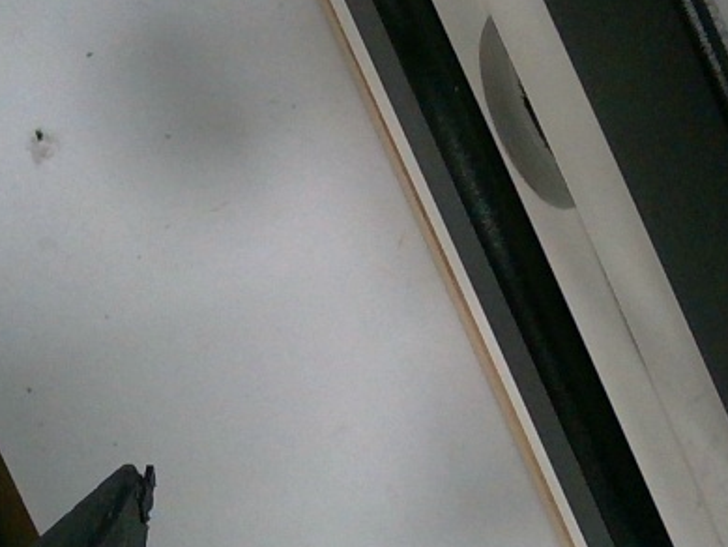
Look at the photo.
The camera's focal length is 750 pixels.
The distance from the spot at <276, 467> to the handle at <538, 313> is 7.0 inches.
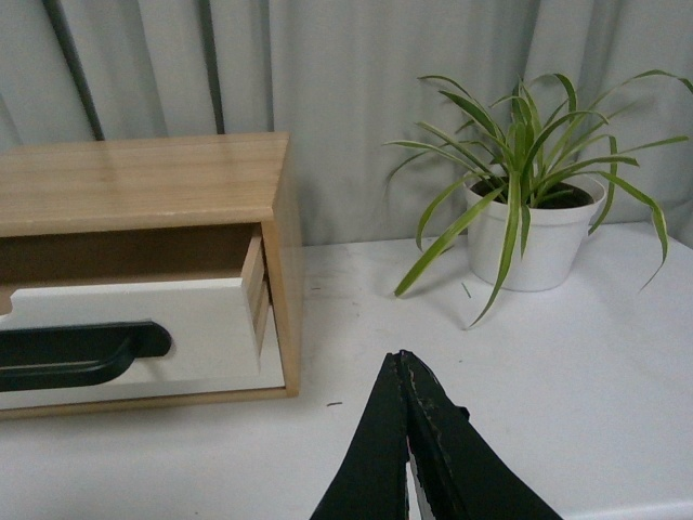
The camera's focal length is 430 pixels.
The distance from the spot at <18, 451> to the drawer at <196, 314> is 11.2 inches.
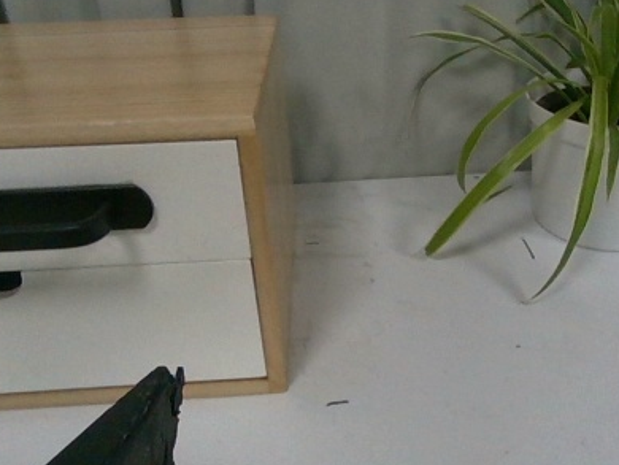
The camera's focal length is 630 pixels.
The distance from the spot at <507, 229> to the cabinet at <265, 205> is 12.7 inches.
